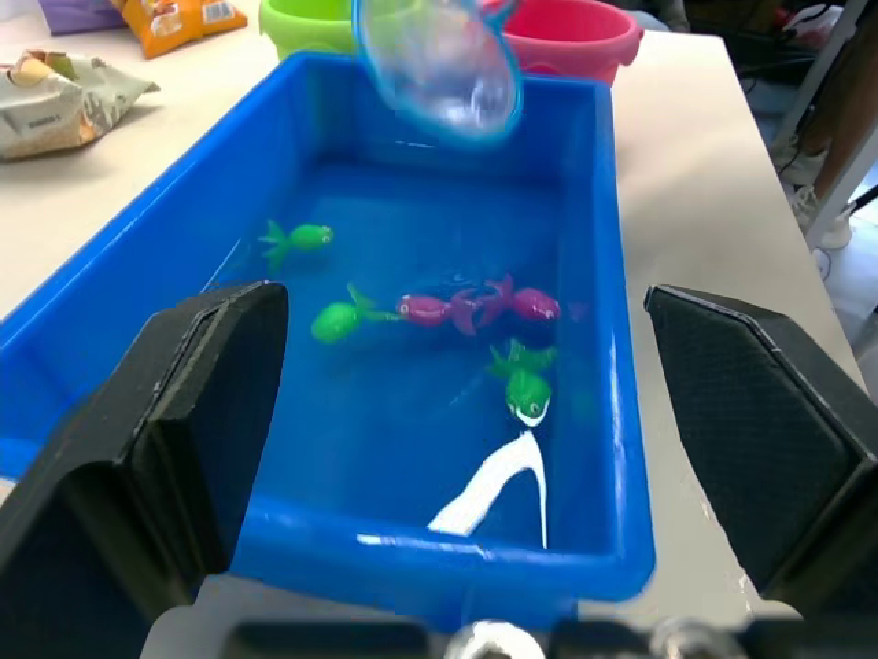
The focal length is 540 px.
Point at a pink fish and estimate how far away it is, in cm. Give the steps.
Position in the image: (421, 309)
Edges: (398, 313), (472, 313)
Size in the image = 472 − 398 = 74 px
True size ≈ 3.4 cm
Distance = focal length × true size ÷ size in the image = 540 × 3.4 ÷ 74 = 24.8 cm
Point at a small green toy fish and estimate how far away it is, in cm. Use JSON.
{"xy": [309, 236], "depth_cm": 28.6}
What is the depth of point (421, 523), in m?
0.187
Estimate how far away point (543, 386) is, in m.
0.215
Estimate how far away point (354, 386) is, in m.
0.225
